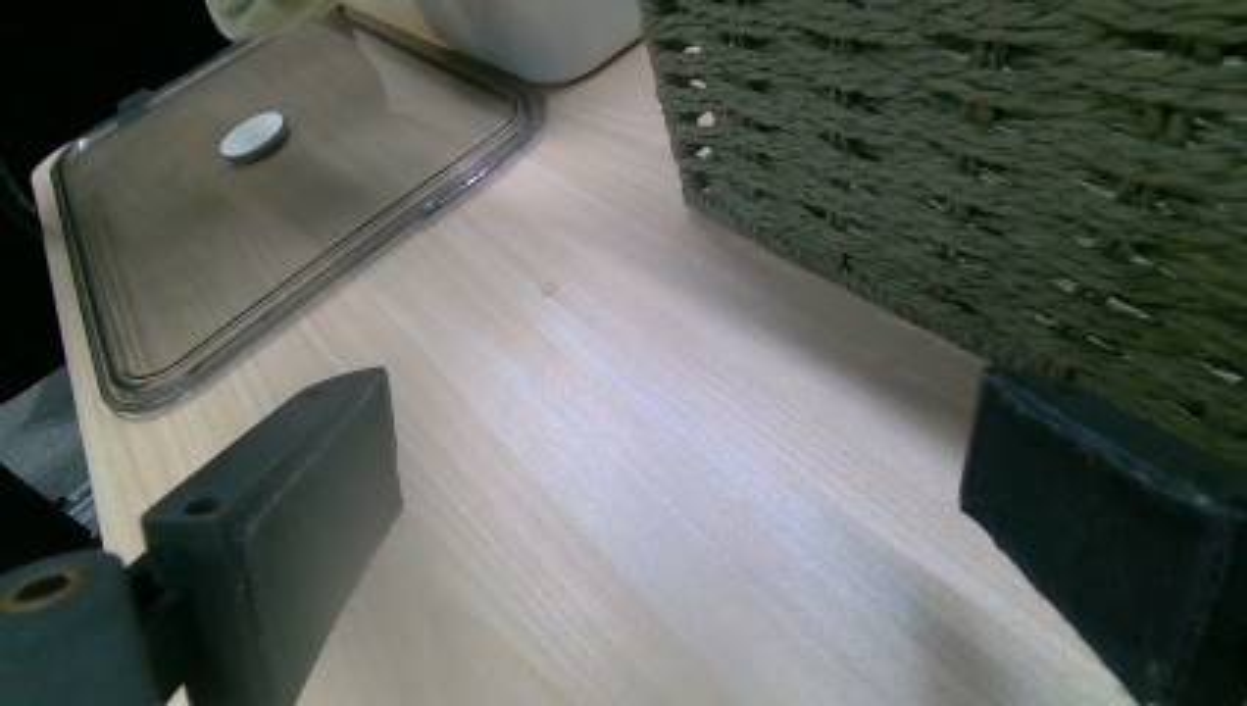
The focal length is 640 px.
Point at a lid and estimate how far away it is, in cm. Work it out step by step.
Position in the image: (254, 177)
Edge pixels: (82, 302), (435, 48)
Apparent span = √((435 - 82)² + (302 - 48)²) = 435 px
Actual span ≈ 20.1 cm
Distance from the camera = focal length × actual span / apparent span = 640 × 20.1 / 435 = 29.6 cm
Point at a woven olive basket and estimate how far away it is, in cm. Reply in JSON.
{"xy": [974, 154], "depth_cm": 11.5}
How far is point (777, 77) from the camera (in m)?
0.140
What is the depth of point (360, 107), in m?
0.322
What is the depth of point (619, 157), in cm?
23.6
